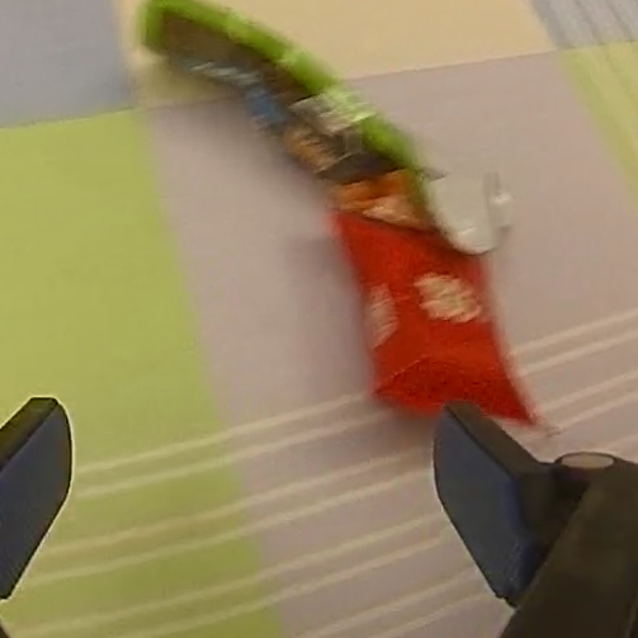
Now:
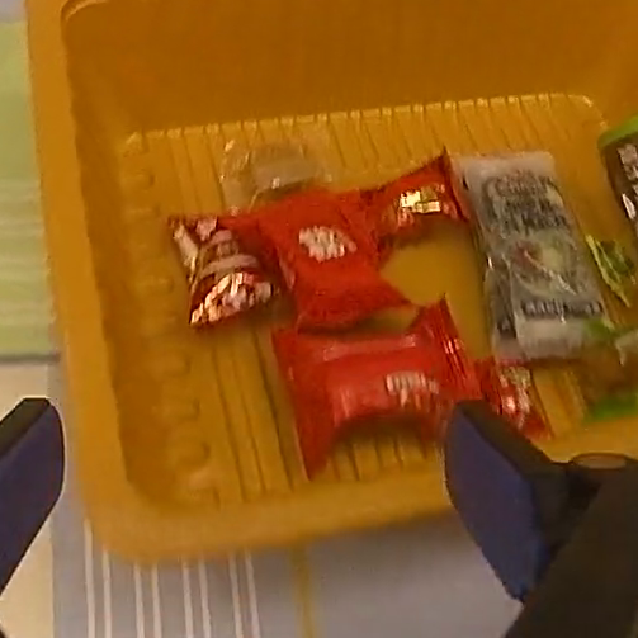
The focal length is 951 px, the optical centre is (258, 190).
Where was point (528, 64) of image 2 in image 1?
out of view
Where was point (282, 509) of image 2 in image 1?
out of view
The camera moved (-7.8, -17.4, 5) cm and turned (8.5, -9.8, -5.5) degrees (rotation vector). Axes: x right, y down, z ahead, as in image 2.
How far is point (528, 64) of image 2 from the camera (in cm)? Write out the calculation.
Same point in image 1: out of view, so can't triangulate
Depth ≈ 40.6 cm
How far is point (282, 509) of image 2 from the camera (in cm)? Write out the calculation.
Same point in image 1: out of view, so can't triangulate
Depth ≈ 22.8 cm
